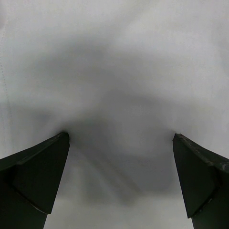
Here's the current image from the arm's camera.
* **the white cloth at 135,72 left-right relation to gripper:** Right
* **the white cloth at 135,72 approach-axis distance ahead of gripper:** 32 millimeters
